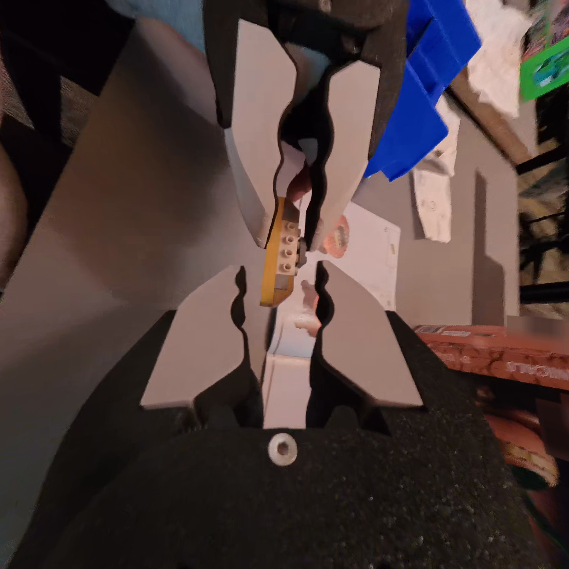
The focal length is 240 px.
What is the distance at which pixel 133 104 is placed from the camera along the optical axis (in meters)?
0.194

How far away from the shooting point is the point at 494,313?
0.463m

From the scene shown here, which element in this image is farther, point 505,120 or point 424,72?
point 505,120

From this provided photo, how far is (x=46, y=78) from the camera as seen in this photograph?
27.6 centimetres

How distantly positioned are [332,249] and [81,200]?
231 millimetres

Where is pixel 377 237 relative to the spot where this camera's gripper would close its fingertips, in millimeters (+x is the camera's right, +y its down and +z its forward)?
(127, -53, 178)

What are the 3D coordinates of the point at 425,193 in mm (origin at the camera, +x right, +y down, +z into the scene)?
(221, -142, 375)

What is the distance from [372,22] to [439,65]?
336 mm

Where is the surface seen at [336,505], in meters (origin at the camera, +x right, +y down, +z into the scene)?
(0.009, 0.039, 0.042)

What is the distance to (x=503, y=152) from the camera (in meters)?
0.566

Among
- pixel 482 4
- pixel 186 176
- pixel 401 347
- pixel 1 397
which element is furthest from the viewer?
pixel 482 4

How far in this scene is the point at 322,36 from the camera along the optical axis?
4.41 inches

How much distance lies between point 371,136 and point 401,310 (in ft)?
0.867

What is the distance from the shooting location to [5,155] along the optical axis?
0.182m

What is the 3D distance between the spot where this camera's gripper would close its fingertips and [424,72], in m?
0.403

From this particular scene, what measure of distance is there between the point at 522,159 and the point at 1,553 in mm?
955

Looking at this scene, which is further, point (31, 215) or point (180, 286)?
point (31, 215)

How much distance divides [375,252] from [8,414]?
0.355 m

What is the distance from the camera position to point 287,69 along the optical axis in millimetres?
105

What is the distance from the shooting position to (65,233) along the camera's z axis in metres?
0.165

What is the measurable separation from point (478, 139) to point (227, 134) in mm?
637

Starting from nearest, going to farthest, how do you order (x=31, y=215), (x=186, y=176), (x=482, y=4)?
(x=186, y=176)
(x=31, y=215)
(x=482, y=4)

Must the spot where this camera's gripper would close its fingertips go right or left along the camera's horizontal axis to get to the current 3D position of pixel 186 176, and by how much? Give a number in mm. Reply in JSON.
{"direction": "left", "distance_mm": 84}

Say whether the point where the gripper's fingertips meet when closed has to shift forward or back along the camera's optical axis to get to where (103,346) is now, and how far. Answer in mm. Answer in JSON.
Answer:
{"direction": "forward", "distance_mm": 25}

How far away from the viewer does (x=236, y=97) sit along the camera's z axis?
0.102 metres

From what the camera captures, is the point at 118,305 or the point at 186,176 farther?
the point at 186,176

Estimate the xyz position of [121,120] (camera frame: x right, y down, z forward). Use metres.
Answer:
(-0.129, -0.129, 0.189)
